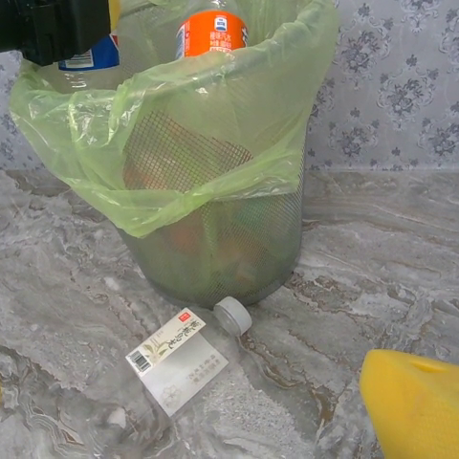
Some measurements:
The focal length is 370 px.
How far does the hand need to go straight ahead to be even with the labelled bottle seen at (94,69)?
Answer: That'd be 29.3 cm.
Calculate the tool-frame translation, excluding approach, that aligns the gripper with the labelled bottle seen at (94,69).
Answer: Move 7.3 cm to the left and 6.0 cm up.
